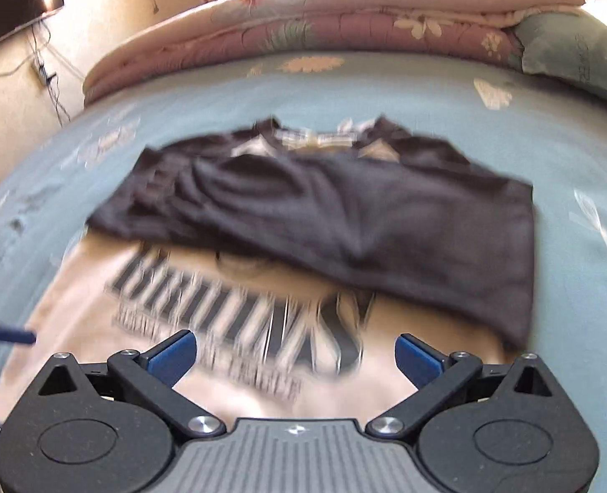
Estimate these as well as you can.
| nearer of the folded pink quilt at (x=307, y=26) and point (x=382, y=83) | point (x=382, y=83) |
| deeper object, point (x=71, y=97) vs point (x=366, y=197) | point (x=71, y=97) |
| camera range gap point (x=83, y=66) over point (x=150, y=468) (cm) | 128.8 |
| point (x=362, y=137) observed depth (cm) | 33.4 |
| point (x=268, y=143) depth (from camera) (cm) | 36.9 |
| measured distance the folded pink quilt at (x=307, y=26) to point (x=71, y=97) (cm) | 158.6 |
